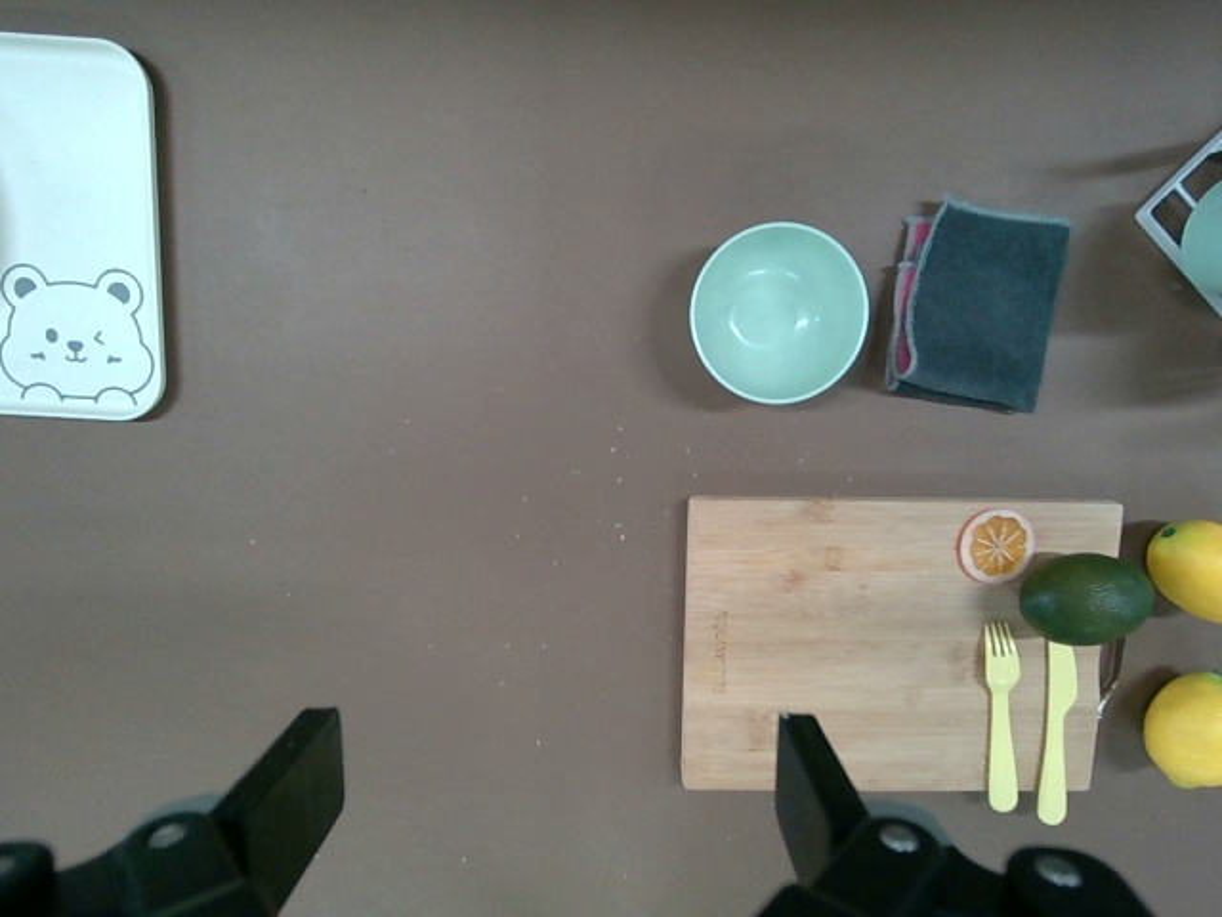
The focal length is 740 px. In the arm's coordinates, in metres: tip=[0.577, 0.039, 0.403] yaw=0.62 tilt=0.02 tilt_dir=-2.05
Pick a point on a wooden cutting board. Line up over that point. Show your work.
Wooden cutting board: at (833, 610)
Going straight down, the gripper lands at: (606, 473)
Offset right in the picture ≈ 0.174 m
Offset up in the picture ≈ -0.107 m
Picture right, in the arm's axes = (cos(yaw), sin(yaw)) = (cos(0.62), sin(0.62)) = (0.814, 0.581)
Picture up, in the arm's axes = (-sin(yaw), cos(yaw)) = (-0.581, 0.814)
Move = offset right × picture right + offset up × picture up = 0.174 × (0.814, 0.581) + (-0.107) × (-0.581, 0.814) = (0.204, 0.014) m
Target = tip + move = (0.577, 0.039) + (0.204, 0.014) = (0.781, 0.053) m
Distance to move = √(0.204² + 0.014²) = 0.204 m
Lined up already (within 0.02 m)? 0.204 ≥ 0.02, so no
